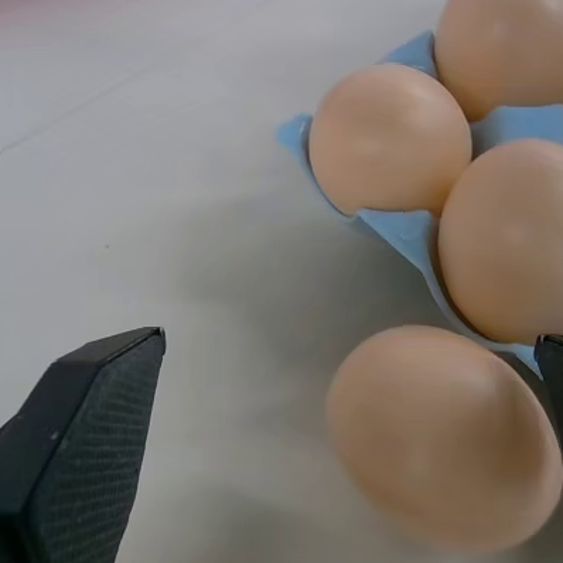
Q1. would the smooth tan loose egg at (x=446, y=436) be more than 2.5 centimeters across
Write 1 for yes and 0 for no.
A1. 1

